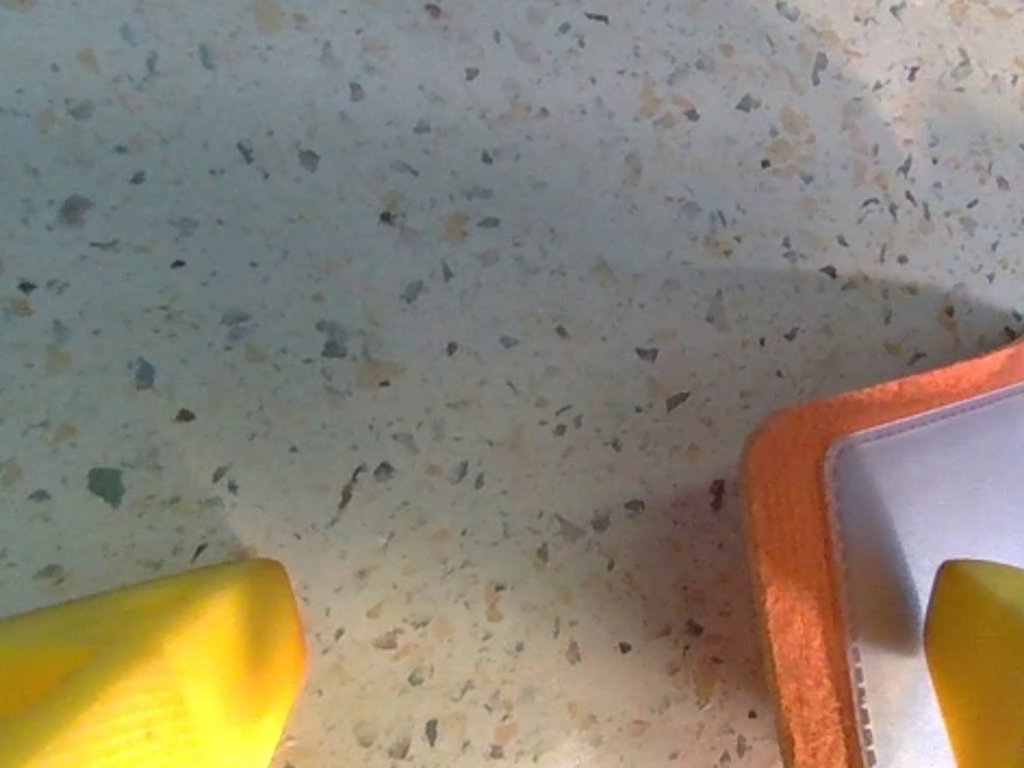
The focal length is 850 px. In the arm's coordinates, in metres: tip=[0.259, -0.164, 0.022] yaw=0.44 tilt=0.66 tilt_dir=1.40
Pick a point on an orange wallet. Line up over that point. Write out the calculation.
Orange wallet: pixel (782, 458)
Where the gripper would land: (560, 572)
Offset right in the picture ≈ 0.021 m
Offset up in the picture ≈ 0.014 m
Picture right, in the arm's axes = (cos(yaw), sin(yaw)) = (cos(0.44), sin(0.44)) = (0.905, 0.426)
Picture up, in the arm's axes = (-sin(yaw), cos(yaw)) = (-0.426, 0.905)
Move = offset right × picture right + offset up × picture up = 0.021 × (0.905, 0.426) + 0.014 × (-0.426, 0.905) = (0.013, 0.022) m
New position = tip + move = (0.259, -0.164) + (0.013, 0.022) = (0.272, -0.142) m
Length of the move = √(0.013² + 0.022²) = 0.026 m
Lined up already (within 0.02 m)? 0.026 ≥ 0.02, so no
